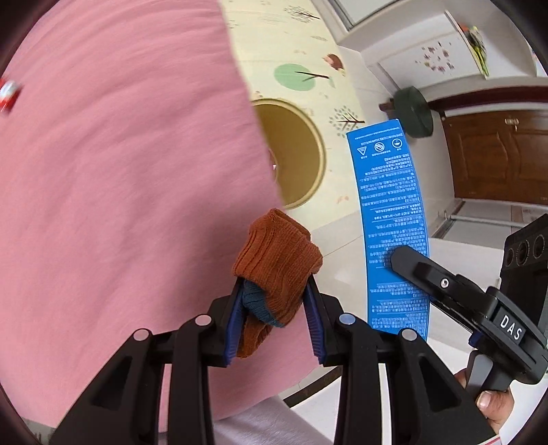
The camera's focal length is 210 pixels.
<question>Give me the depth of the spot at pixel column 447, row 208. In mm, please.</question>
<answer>1536</answer>
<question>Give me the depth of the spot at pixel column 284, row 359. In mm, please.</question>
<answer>223</answer>
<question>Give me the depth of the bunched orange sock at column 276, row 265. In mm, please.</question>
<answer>104</answer>
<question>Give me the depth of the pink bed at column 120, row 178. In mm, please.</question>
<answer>136</answer>
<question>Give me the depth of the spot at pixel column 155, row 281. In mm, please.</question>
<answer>156</answer>
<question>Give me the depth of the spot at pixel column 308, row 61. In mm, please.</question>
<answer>769</answer>
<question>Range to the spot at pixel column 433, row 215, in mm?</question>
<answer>1422</answer>
